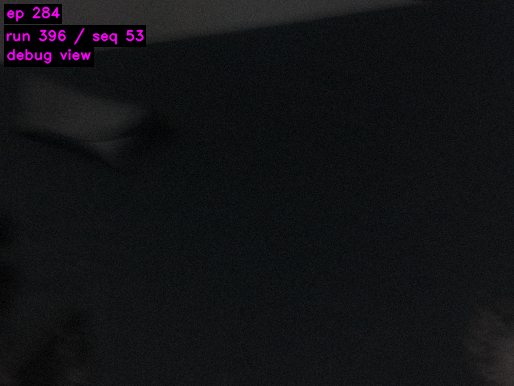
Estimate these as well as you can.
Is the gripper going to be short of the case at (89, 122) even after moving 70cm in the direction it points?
No
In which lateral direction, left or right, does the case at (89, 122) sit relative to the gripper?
I'd say left.
